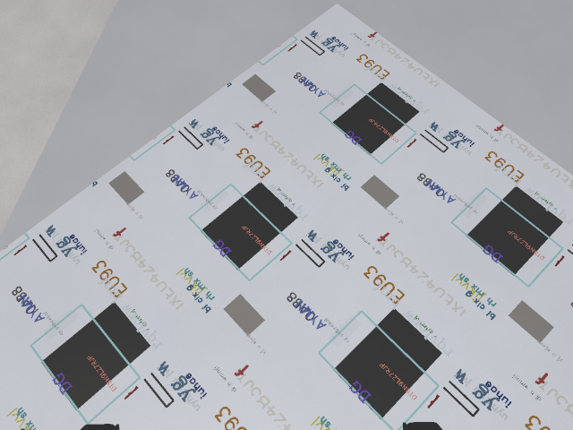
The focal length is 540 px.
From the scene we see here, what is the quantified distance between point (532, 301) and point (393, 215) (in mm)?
64

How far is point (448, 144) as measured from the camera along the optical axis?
0.795 feet

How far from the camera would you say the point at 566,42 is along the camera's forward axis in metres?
0.27

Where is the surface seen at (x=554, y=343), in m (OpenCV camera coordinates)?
(0.102, 0.049, 0.203)

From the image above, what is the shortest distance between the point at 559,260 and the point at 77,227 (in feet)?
0.66

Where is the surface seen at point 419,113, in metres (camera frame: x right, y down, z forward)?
(0.062, -0.047, 0.250)

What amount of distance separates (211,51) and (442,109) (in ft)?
0.38

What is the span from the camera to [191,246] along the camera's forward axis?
224 mm

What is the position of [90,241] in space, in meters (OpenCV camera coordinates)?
(-0.083, 0.011, 0.226)

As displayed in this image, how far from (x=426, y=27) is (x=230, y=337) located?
0.18m

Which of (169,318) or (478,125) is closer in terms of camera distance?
(169,318)

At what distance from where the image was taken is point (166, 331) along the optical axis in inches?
8.21

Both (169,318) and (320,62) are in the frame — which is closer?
(169,318)

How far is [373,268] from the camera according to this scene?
0.715 ft

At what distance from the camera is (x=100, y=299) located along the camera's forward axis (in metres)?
0.21

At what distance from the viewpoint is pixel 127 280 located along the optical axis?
21.8cm

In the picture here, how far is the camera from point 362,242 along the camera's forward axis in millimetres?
223

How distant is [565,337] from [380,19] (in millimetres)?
174

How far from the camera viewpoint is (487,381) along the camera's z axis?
19.8cm

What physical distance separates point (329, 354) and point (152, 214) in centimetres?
9.5

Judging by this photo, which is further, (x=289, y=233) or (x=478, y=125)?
(x=478, y=125)
